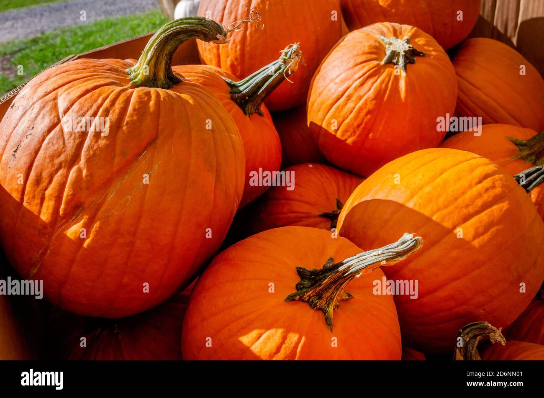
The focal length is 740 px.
Input: What's the z-distance of the pumpkin stem seen at (343,273) from the camera, in centimetres?
Output: 82.7 cm.
Input: Find the distance between the pumpkin seen at (294,300) and the camera. (Unit: centimetres)
Output: 85.9 cm.
Input: Camera distance of point (528,211), in centimetres?
Output: 94.1 cm.
Input: Along the viewing direction, how far away is point (391,177), in centimetres?
Output: 99.0 cm.
Input: Which one's further back, point (469,232) or point (388,80)?
Output: Point (388,80).
